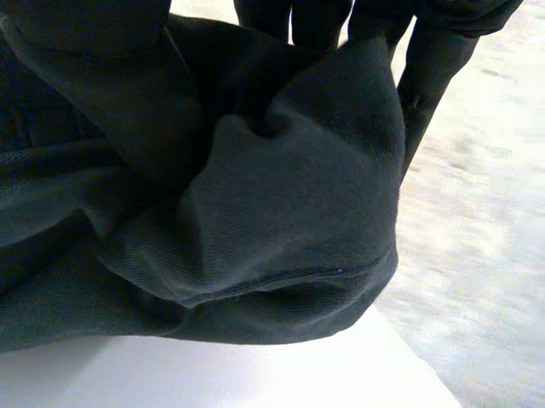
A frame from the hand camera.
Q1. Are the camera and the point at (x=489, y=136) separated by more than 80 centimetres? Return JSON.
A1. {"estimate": false}

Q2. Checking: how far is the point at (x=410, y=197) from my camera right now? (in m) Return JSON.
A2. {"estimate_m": 0.505}

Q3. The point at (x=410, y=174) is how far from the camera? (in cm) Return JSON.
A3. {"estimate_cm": 50.1}

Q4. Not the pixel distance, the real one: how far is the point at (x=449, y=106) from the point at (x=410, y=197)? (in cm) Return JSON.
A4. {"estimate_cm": 14.3}

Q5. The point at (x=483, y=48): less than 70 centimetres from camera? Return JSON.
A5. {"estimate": true}

